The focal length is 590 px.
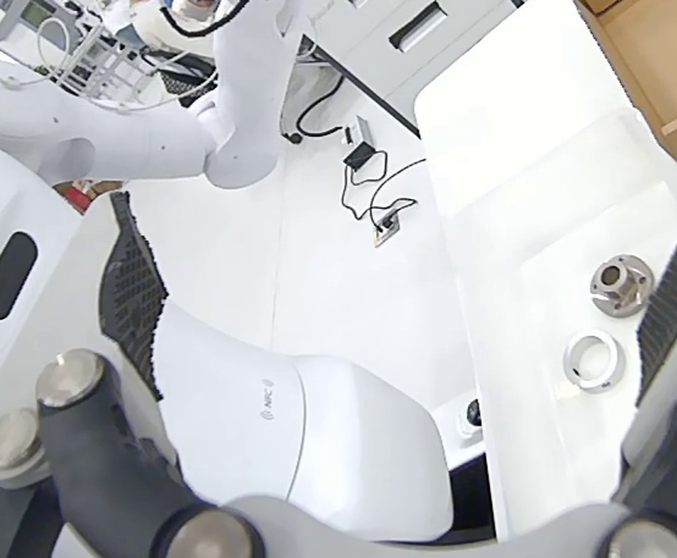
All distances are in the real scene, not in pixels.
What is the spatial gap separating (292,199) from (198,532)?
3.190m

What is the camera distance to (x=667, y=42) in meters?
0.554

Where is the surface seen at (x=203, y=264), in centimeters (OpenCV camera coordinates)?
(-81.2, -9.5, 368.7)

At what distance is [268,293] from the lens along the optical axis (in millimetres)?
2958

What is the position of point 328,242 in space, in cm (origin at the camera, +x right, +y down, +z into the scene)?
(-7.1, -16.1, 269.6)

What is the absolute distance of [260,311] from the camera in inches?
115.13

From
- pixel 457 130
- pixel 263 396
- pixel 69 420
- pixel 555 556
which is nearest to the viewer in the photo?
pixel 555 556

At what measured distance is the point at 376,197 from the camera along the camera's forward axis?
252.1cm

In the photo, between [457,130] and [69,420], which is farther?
[457,130]

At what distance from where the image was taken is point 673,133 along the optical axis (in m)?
0.428

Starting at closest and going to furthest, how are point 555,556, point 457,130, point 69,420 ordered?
point 555,556, point 69,420, point 457,130

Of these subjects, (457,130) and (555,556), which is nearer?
(555,556)

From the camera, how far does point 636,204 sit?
1.676ft

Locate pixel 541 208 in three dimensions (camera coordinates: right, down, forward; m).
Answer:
(0.186, -0.063, 0.537)

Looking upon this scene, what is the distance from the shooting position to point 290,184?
332.6cm

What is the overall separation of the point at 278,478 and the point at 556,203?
0.335 meters

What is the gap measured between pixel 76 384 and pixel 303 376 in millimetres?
514

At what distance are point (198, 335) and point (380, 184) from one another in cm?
204.6

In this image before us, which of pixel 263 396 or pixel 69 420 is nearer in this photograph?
pixel 69 420

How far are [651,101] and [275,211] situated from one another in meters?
2.867

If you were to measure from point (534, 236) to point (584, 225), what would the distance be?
5.1 centimetres

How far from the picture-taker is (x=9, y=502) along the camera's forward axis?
88 millimetres

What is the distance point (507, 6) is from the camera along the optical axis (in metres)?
0.968
